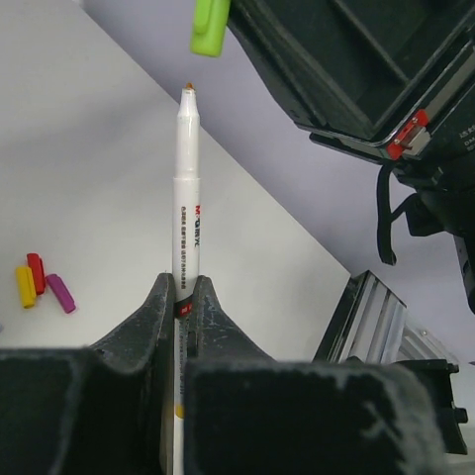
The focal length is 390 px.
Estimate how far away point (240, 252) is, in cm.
54.5
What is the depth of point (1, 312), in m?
0.35
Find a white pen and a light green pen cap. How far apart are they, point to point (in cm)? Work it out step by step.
White pen: at (186, 188), depth ~ 13.1 cm
Light green pen cap: at (210, 25), depth ~ 12.3 cm
Difference in the image plane ~ 5.2 cm
Depth difference = 13.1 - 12.3 = 0.8 cm
Total distance = sqrt(difference in the image plane**2 + depth difference**2) = sqrt(5.2**2 + 0.8**2) = 5.3 cm
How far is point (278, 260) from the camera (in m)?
0.58
